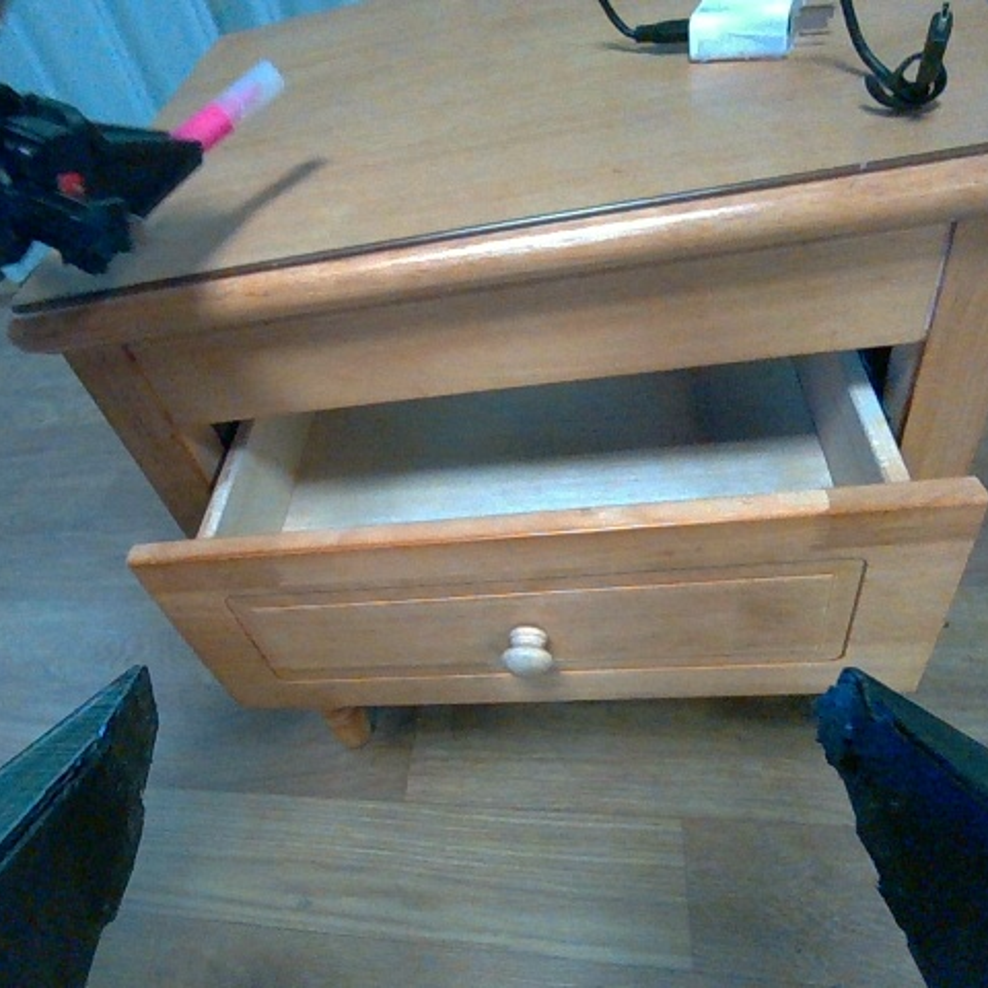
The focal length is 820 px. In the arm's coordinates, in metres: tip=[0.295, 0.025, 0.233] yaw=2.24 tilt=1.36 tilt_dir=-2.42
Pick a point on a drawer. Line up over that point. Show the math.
Drawer: pixel (575, 608)
Going straight down, the gripper lands: below the image
Gap right in the image ≈ 0.013 m
Gap up in the image ≈ 0.182 m
Image right, in the arm's axes = (cos(yaw), sin(yaw)) = (cos(2.24), sin(2.24)) = (-0.620, 0.784)
Image up, in the arm's axes = (-sin(yaw), cos(yaw)) = (-0.784, -0.620)
Move = gap right · image right + gap up · image up = 0.013 · (-0.620, 0.784) + 0.182 · (-0.784, -0.620) = (-0.151, -0.103) m
Goal = tip + move = (0.295, 0.025) + (-0.151, -0.103) = (0.144, -0.078) m
Length of the move = √((-0.151)² + (-0.103)²) = 0.183 m
Lined up already (within 0.02 m)? 0.183 ≥ 0.02, so no
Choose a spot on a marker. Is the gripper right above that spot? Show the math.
Marker: pixel (219, 110)
Going straight down, the gripper lands: below the image
Gap right in the image ≈ -0.098 m
Gap up in the image ≈ 0.325 m
Image right, in the arm's axes = (cos(yaw), sin(yaw)) = (cos(2.24), sin(2.24)) = (-0.620, 0.784)
Image up, in the arm's axes = (-sin(yaw), cos(yaw)) = (-0.784, -0.620)
Move = gap right · image right + gap up · image up = -0.098 · (-0.620, 0.784) + 0.325 · (-0.784, -0.620) = (-0.194, -0.278) m
Goal = tip + move = (0.295, 0.025) + (-0.194, -0.278) = (0.101, -0.253) m
Length of the move = √((-0.194)² + (-0.278)²) = 0.339 m
Lined up (within 0.02 m)? 0.339 ≥ 0.02, so no
